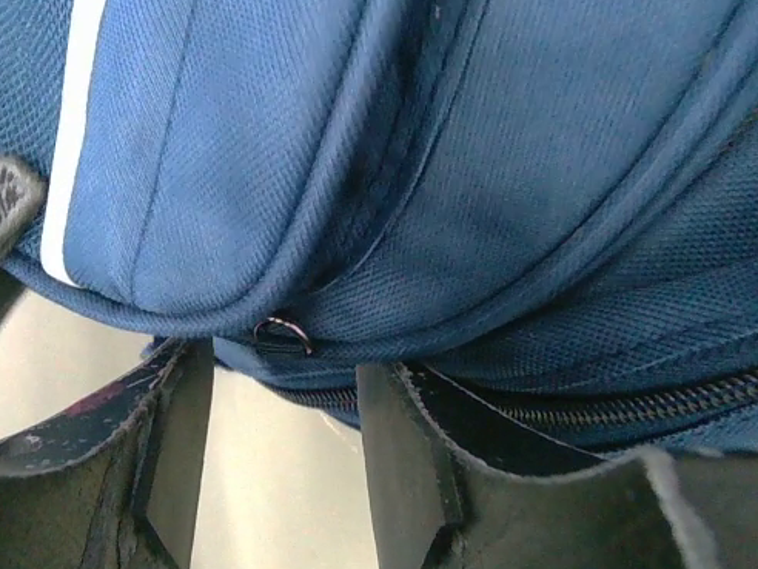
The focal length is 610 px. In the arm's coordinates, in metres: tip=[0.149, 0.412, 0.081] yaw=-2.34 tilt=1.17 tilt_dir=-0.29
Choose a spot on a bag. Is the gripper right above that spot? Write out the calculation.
Bag: pixel (461, 121)
Where the gripper would land: (286, 330)
Error right in the image ≈ 0.064 m
Error up in the image ≈ 0.034 m
Image right, in the arm's axes = (cos(yaw), sin(yaw)) = (cos(-2.34), sin(-2.34)) = (-0.696, -0.718)
Image up, in the arm's axes = (-sin(yaw), cos(yaw)) = (0.718, -0.696)
Move = error right * image right + error up * image up = 0.064 * (-0.696, -0.718) + 0.034 * (0.718, -0.696) = (-0.020, -0.070) m
Target = tip + move = (0.149, 0.412) + (-0.020, -0.070) = (0.129, 0.342) m
Length of the move = sqrt((-0.020)^2 + (-0.070)^2) = 0.073 m
Lined up (within 0.02 m)? 0.073 >= 0.02, so no
